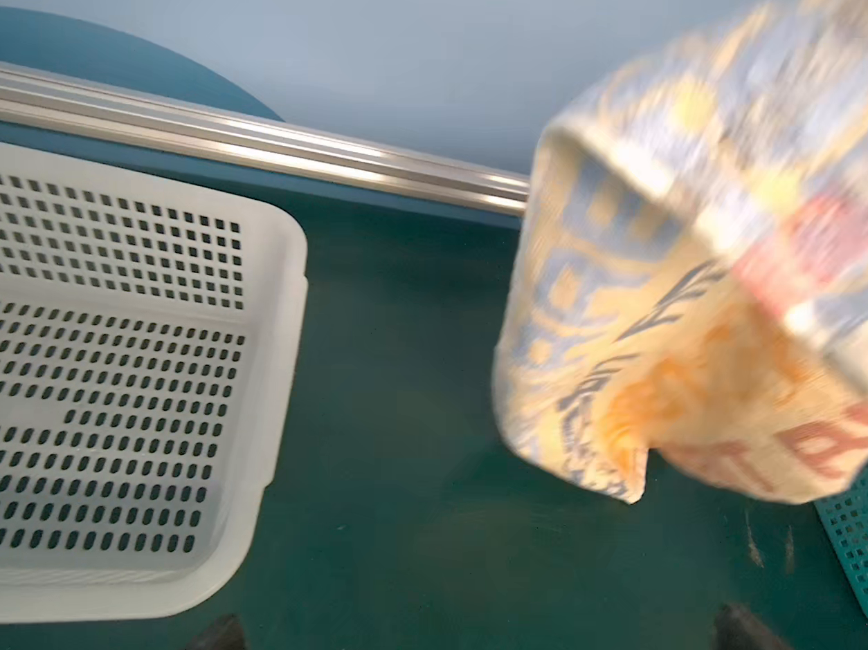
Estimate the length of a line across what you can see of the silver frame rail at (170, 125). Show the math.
Physical size ≈ 4.2 cm
Opposite edges: (165, 151), (175, 101)
Apparent size = √((175 - 165)² + (151 - 101)²) = 51 px
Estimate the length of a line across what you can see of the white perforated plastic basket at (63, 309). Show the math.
Physical size ≈ 26.1 cm
Opposite edges: (63, 157), (63, 619)
Apparent size = 619 - 157 = 462 px
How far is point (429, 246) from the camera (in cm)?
49.6
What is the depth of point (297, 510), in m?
0.34
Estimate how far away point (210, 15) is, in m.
0.39
